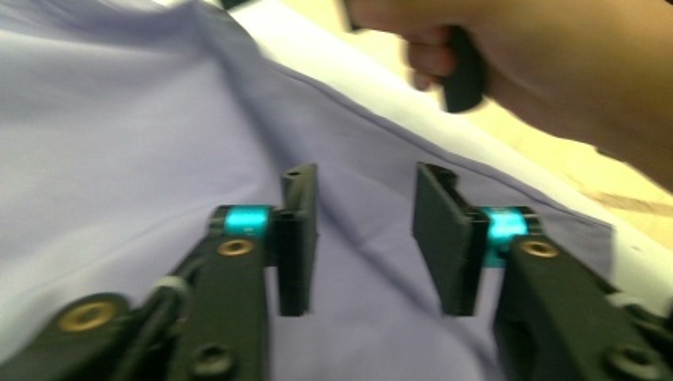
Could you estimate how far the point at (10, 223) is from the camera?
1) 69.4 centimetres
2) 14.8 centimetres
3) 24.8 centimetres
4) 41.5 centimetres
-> 2
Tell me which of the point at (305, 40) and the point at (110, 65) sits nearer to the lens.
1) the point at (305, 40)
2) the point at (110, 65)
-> 2
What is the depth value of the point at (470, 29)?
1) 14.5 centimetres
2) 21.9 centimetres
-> 1
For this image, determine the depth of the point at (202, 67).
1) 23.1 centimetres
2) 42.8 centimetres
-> 1
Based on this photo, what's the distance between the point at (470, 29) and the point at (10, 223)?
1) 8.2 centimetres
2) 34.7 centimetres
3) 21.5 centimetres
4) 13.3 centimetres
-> 3
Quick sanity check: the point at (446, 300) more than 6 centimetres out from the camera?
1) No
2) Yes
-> 2
